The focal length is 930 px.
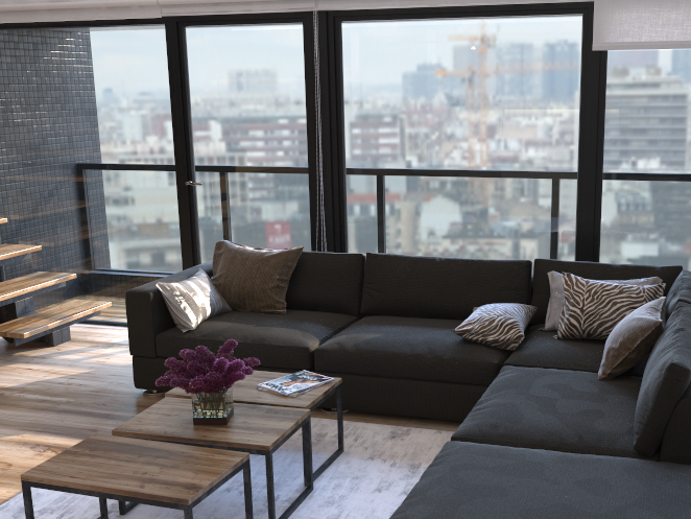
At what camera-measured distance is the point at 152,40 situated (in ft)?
20.1

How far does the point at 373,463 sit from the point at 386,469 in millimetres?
93

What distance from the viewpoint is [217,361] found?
3.51 meters

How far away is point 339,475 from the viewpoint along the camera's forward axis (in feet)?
12.8

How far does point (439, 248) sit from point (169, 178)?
1.89 metres

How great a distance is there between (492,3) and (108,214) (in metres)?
2.96

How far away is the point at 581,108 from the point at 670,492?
2903mm

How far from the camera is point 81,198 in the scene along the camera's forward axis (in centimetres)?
654

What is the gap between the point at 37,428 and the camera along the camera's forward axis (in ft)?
15.2

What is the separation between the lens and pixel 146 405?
16.1 ft

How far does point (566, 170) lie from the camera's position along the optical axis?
209 inches

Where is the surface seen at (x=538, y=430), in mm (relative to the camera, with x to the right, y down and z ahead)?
(714, 635, 3363)

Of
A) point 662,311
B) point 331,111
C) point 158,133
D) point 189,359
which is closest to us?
point 189,359

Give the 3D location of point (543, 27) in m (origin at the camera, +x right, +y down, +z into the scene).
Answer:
(1.11, -1.30, 5.22)

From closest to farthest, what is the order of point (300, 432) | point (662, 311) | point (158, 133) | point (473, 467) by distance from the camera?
point (473, 467) → point (662, 311) → point (300, 432) → point (158, 133)

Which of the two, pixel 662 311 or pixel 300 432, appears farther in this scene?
pixel 300 432

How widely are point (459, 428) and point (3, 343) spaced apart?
152 inches

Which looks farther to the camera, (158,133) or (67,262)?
(67,262)

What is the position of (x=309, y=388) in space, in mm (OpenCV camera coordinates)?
(-153, 553, 3951)

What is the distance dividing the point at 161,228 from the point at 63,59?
4.20ft

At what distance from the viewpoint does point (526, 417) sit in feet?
11.4

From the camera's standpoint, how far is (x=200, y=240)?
6.28 m

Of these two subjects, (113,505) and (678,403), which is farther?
(113,505)
